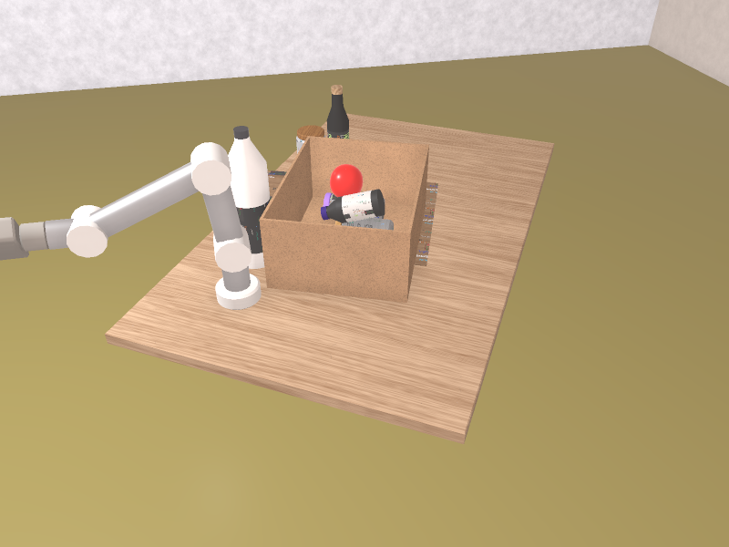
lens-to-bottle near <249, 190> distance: 1.3 metres
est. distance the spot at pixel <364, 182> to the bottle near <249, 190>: 0.4 metres
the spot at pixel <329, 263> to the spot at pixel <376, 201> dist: 0.2 metres
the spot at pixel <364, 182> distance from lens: 1.6 metres
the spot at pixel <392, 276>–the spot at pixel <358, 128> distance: 0.9 metres
